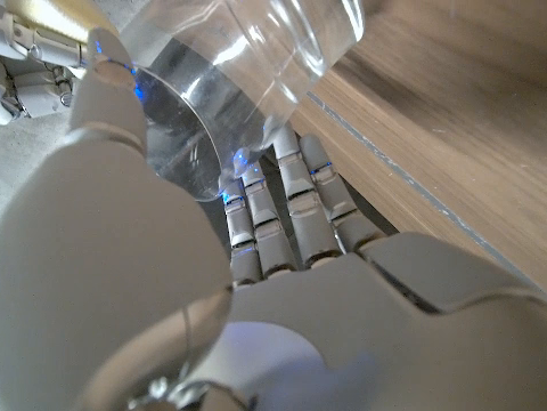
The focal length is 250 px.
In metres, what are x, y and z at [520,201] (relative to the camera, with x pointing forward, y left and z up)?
(0.160, -0.135, 0.002)

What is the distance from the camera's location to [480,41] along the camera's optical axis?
107 mm

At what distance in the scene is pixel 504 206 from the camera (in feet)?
0.574

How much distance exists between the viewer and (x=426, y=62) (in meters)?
0.134

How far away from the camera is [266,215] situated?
14.7 centimetres

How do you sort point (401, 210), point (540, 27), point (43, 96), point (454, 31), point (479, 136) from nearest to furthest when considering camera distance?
point (540, 27), point (454, 31), point (479, 136), point (43, 96), point (401, 210)

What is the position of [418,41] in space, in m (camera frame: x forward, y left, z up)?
(0.128, -0.065, 0.069)

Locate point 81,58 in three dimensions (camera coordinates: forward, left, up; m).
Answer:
(0.191, 0.158, 0.110)

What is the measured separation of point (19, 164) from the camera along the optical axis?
818 millimetres

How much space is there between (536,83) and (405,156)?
0.130m

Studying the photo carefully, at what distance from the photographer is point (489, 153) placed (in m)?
0.150

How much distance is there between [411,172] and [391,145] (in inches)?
1.24

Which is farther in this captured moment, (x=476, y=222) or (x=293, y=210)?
(x=476, y=222)

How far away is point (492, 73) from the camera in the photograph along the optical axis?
11.3 centimetres

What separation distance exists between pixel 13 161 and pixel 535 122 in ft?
4.086

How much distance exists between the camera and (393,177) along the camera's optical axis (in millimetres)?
294

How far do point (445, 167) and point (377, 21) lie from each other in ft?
0.349

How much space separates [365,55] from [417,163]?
0.097 meters

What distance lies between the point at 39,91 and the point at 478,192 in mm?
347

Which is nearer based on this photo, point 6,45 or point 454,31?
point 454,31

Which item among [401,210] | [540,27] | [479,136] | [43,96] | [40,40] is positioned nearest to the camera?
[540,27]

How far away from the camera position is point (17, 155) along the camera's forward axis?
2.617 feet

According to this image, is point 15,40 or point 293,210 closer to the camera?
point 293,210
